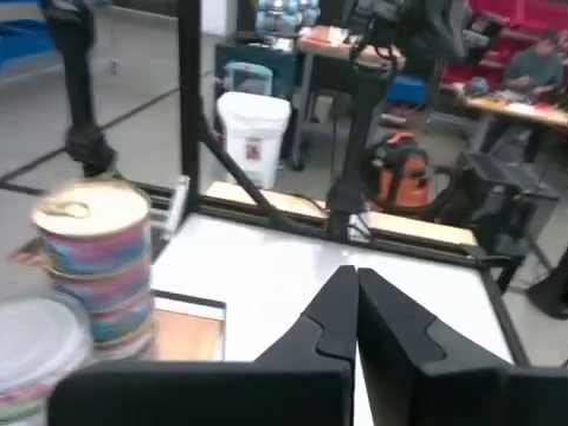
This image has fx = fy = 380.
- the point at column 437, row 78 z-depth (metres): 4.30
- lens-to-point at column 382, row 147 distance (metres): 2.44
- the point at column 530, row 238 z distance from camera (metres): 2.36
